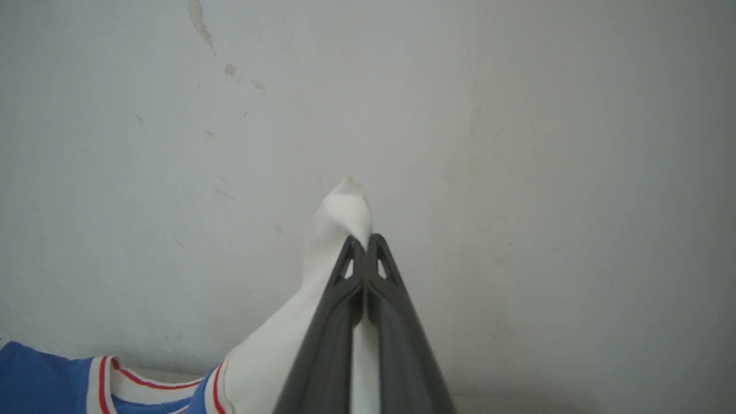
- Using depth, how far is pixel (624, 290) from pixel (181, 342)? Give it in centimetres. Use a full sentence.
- The estimated distance from pixel (181, 342) to pixel (624, 290) is 83.0 cm.
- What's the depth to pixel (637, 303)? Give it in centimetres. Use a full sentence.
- The distance from the camera to pixel (637, 303) is 41.8 cm.
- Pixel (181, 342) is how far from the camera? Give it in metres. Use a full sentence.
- The estimated depth of pixel (181, 342) from the camera is 0.604 m.
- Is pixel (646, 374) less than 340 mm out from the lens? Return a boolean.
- false
